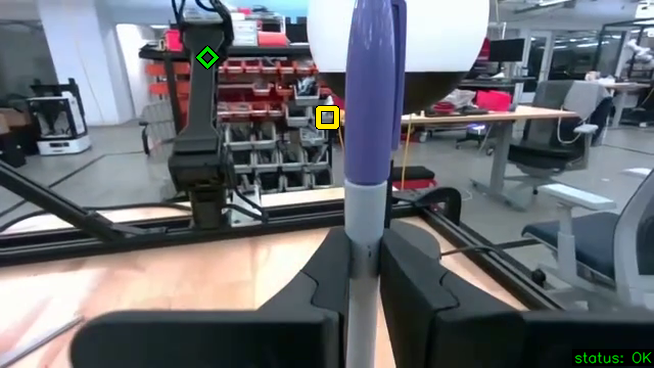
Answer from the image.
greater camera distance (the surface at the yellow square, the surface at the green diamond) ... The surface at the yellow square
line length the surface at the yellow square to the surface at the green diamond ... 1.52 m
